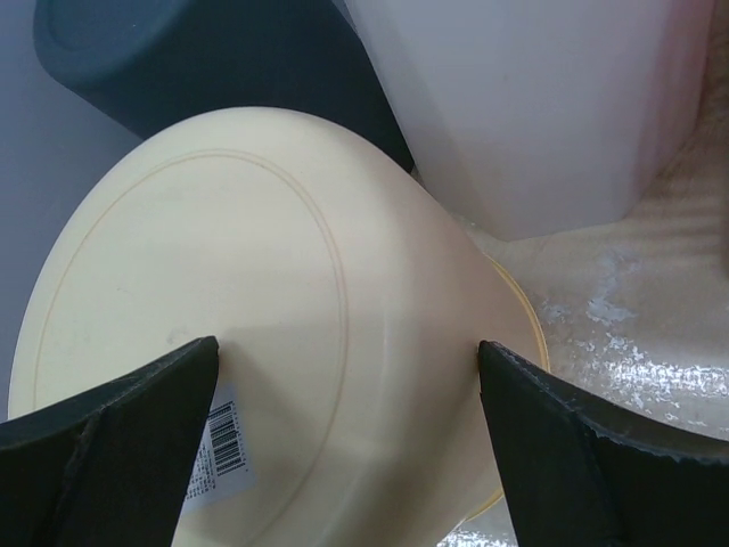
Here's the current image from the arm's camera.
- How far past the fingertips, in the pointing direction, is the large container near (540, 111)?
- About 12.5 centimeters, forward only.
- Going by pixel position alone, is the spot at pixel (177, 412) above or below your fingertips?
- The spot at pixel (177, 412) appears below the fingertips in the shot.
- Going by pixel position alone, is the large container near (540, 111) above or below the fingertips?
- In the photo, the large container near (540, 111) is above the fingertips.
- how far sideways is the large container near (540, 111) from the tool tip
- Estimate: 9.2 centimeters to the right.
